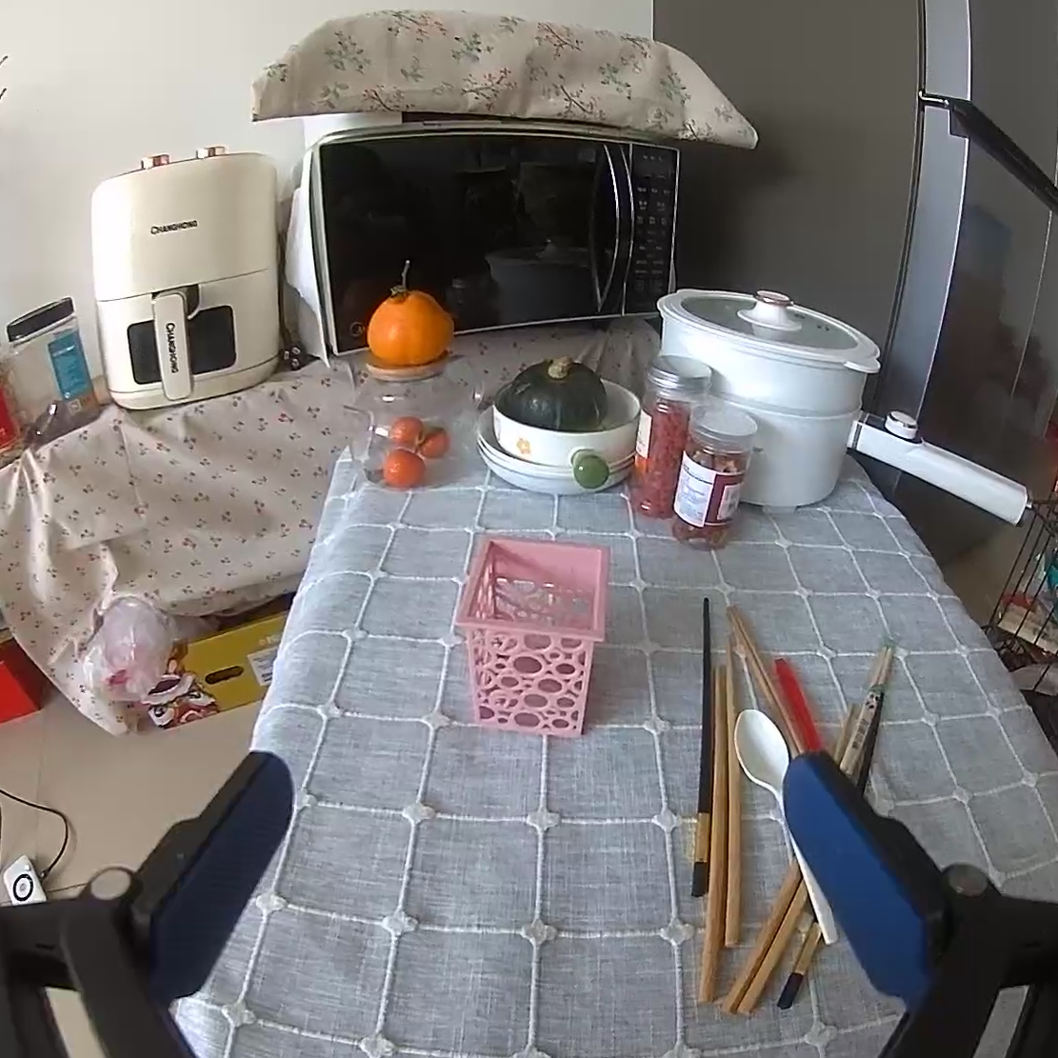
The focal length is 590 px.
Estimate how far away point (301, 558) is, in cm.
69.1
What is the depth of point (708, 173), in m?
0.733
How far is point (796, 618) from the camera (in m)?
0.442
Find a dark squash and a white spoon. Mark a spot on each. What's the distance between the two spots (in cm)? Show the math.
Dark squash: pixel (558, 395), depth: about 53.4 cm
White spoon: pixel (759, 743), depth: about 35.1 cm
Gap in the image plane: about 31.0 cm
Depth gap = 53.4 - 35.1 = 18.3 cm
Total distance = sqrt(gap in the image plane^2 + depth gap^2) = sqrt(31.0^2 + 18.3^2) = 36.0 cm
